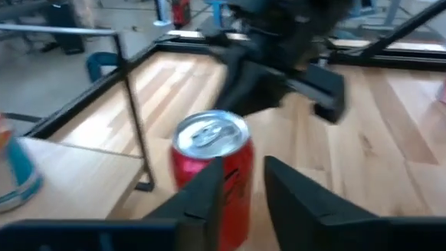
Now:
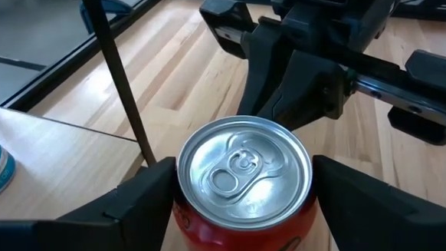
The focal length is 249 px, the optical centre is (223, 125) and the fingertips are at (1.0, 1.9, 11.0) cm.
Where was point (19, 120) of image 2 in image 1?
[42, 145]
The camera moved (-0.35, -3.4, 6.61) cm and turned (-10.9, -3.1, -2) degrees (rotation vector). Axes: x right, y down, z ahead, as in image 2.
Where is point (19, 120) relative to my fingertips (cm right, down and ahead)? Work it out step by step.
In image 1: (42, 145)
Lens distortion: small
With the camera's turn undone = (42, 145) rotated by (10.9, 3.1, 2) degrees = (61, 92)
Disparity in x = 61 − 19 = 42 px
Pixels from centre = 61 − 223 = -162 px
Depth = (focal length × move right − pixels from centre × move ahead) / disparity = (249 × (-0.35) − (-162) × 6.61) / 42 = (-87.15 − (-1070.82)) / 42 = 983.67 / 42 = 23.4 cm
Right of the camera ≈ -19.4 cm
Down from the camera ≈ -0.5 cm
From the fingertips = (right, down, depth) − fingertips = (-19.4, -0.5, 23.4) − (1.0, 1.9, 11.0) = (-20.4, -2.4, 12.4) cm
Between the fingers? no
